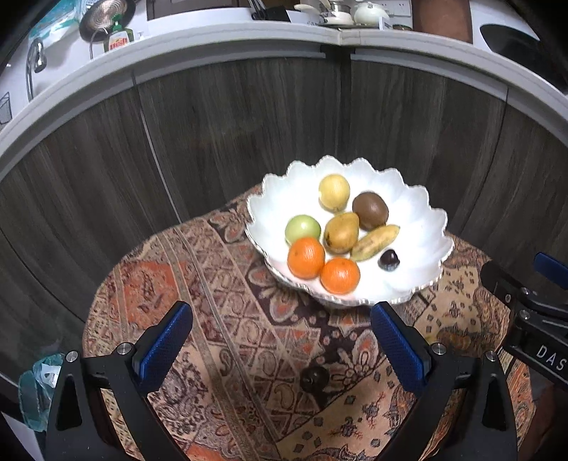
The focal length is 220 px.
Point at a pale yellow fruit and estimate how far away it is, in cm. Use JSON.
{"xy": [334, 188], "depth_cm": 33.1}
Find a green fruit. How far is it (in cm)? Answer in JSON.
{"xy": [300, 226], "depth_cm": 27.6}
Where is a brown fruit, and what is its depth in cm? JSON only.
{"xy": [371, 210], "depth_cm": 29.6}
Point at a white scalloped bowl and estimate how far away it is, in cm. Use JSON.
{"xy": [421, 245], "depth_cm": 27.0}
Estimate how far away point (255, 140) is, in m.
0.415
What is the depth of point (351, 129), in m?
0.475
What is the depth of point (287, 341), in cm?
22.1
